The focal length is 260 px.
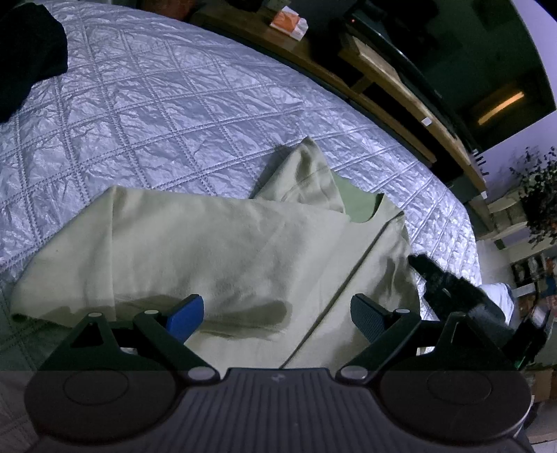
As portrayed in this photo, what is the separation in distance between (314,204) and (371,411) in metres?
0.234

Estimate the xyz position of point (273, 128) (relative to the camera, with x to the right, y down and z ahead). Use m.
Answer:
(-0.004, -0.129, 0.294)

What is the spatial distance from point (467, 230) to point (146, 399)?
78.5 cm

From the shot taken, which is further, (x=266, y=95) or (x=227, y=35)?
(x=227, y=35)

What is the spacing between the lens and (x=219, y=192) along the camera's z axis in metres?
0.228

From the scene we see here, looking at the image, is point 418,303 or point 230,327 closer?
point 230,327

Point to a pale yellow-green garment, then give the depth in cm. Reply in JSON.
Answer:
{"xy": [222, 251], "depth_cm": 19.6}

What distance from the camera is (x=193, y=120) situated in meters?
0.240

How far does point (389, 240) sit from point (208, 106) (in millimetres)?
283

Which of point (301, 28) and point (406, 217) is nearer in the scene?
point (406, 217)

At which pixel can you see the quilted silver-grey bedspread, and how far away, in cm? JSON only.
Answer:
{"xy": [167, 115], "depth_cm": 22.6}

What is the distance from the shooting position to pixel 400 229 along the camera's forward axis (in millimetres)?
354

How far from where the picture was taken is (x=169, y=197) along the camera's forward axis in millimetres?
195

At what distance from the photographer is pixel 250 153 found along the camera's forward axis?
26.2cm

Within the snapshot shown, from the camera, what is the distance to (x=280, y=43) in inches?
27.72

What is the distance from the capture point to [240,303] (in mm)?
185

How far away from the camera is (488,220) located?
1530mm

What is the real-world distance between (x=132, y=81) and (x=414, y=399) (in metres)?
0.330

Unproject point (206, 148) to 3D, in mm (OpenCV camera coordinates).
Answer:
(-69, -85, 236)
